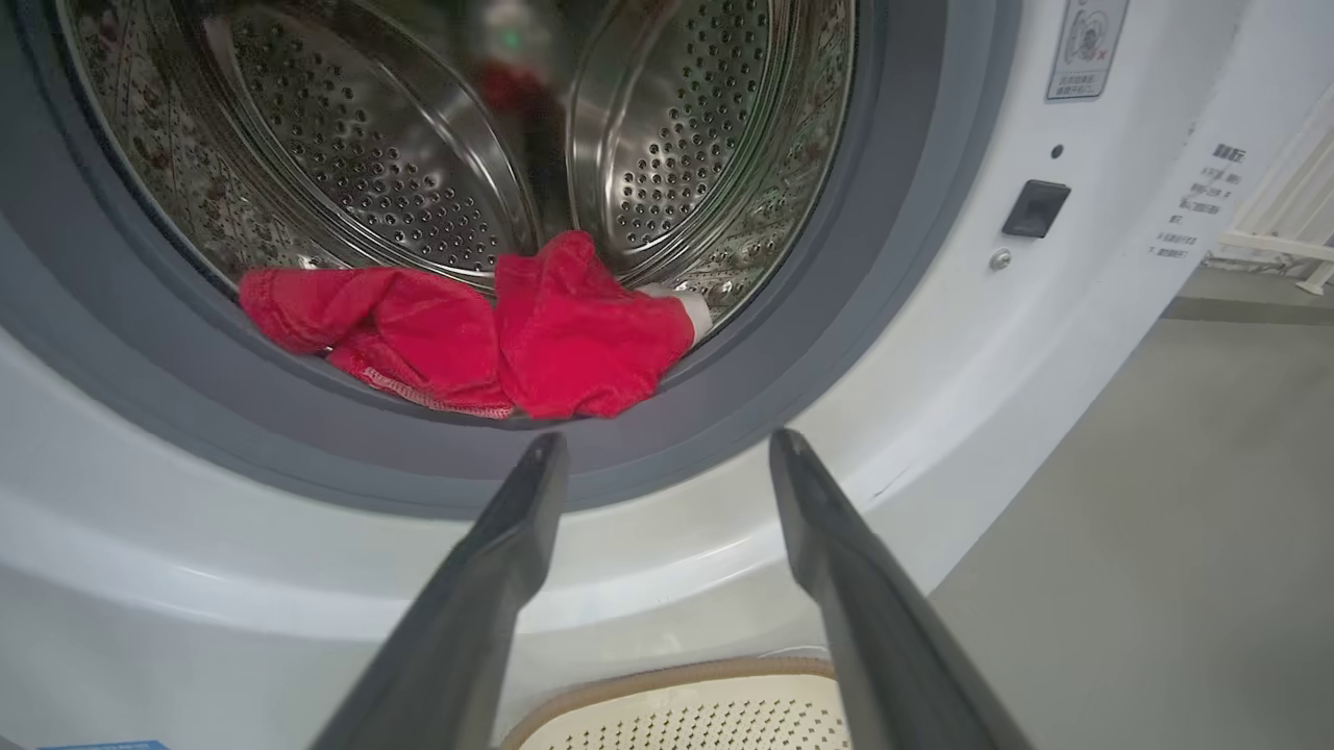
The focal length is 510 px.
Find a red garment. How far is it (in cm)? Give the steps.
Pixel: (595, 336)
Endpoints: (498, 326), (692, 321)
Size in the image = √((692 − 498)² + (326 − 321)²) = 194 px
Real size ≈ 10.3 cm
Depth = focal length × real size / size in the image = 510 × 10.3 / 194 = 27.1 cm
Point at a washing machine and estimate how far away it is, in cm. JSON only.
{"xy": [965, 165], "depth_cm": 17.9}
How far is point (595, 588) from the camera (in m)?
0.290
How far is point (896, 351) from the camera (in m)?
0.234
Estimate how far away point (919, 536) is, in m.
0.313
